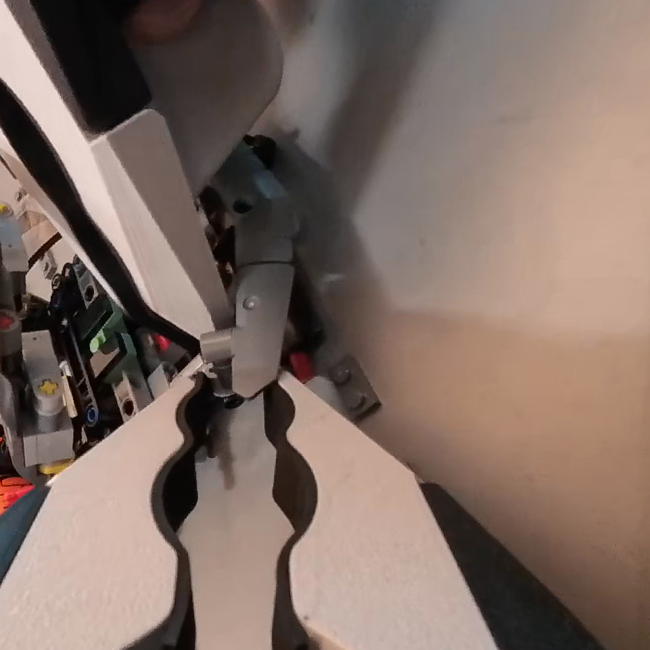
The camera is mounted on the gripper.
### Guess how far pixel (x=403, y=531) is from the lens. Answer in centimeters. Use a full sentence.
The depth of pixel (x=403, y=531) is 8.3 centimeters.

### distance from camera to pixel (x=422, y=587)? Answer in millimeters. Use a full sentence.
Pixel (x=422, y=587) sits 73 millimeters from the camera.

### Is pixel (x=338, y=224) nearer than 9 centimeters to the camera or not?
no

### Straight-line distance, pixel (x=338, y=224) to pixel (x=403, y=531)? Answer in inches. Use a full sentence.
The vector from pixel (x=338, y=224) to pixel (x=403, y=531) has a length of 4.1 inches.

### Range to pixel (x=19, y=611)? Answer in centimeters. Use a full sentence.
From the lens, pixel (x=19, y=611) is about 6.0 centimeters away.

